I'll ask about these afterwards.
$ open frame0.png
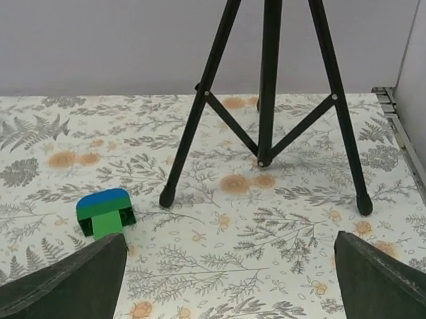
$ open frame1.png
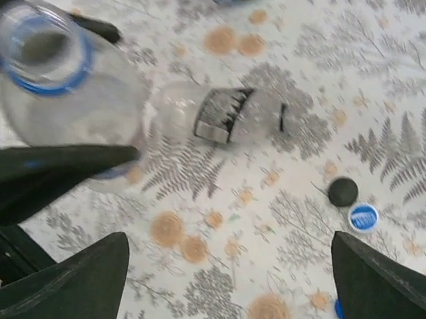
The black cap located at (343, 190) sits 26.8 centimeters from the gripper's fingertips.
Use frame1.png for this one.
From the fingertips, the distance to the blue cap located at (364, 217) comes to 26.0 centimeters.
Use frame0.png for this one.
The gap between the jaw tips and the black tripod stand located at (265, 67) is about 33.6 centimeters.
